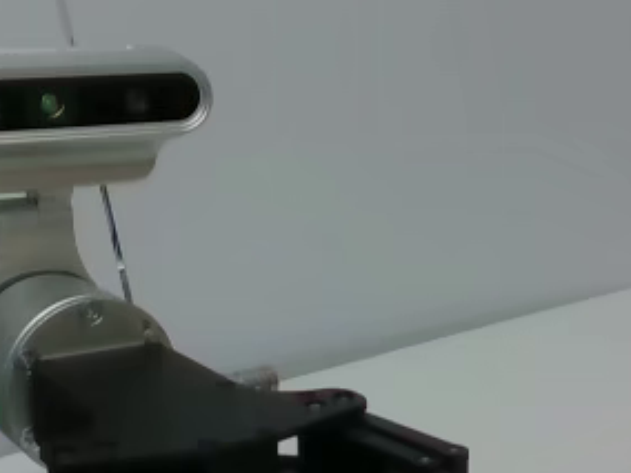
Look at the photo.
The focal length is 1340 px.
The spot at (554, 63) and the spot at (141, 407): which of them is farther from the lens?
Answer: The spot at (554, 63).
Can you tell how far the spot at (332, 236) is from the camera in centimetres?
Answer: 90.7 centimeters.
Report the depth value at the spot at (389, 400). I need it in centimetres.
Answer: 80.8 centimeters.
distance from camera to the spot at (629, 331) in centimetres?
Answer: 85.4 centimeters.
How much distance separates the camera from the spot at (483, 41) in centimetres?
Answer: 90.8 centimeters.
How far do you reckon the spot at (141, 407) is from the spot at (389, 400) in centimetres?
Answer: 44.1 centimeters.
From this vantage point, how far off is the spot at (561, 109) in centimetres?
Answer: 92.7 centimeters.
